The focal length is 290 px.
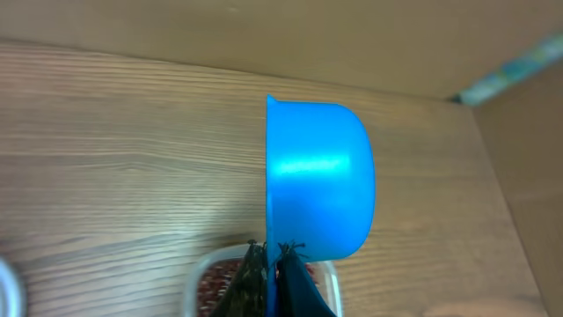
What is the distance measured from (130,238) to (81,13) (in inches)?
11.03

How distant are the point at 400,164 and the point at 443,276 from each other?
185mm

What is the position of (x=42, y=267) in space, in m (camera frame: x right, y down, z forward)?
(-0.246, 0.115, 0.294)

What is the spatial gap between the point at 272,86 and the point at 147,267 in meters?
0.31

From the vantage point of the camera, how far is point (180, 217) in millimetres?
352

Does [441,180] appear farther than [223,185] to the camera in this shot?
Yes

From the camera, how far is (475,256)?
0.47 metres

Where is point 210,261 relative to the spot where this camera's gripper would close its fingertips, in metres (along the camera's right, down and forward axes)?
(-0.067, 0.067, 0.185)

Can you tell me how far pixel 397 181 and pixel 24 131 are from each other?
52.3 centimetres

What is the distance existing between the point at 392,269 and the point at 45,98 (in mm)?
520

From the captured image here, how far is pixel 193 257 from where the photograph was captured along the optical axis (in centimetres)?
33.9

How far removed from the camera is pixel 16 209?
0.30 meters

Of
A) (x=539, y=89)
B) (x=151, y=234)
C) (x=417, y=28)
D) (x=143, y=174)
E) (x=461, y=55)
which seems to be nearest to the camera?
(x=151, y=234)

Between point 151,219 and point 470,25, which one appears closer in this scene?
point 151,219

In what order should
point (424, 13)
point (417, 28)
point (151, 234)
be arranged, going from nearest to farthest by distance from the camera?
point (151, 234) < point (424, 13) < point (417, 28)

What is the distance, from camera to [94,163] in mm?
345

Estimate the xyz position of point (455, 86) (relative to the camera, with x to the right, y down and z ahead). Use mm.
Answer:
(342, -136, 550)

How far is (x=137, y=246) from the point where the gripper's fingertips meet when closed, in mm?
291

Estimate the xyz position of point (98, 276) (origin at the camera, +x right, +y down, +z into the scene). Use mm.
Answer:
(-194, 129, 305)

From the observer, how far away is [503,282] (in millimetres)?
463

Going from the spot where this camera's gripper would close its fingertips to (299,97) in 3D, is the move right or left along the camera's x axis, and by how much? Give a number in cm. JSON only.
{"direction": "right", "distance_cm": 3.5}

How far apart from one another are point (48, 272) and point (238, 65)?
355mm

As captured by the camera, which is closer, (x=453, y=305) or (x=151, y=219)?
(x=151, y=219)

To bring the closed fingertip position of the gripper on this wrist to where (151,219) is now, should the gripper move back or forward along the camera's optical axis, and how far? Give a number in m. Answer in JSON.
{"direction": "forward", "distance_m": 0.246}

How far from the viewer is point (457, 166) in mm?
531

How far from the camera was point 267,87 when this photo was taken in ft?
1.53

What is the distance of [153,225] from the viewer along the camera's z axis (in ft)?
1.11
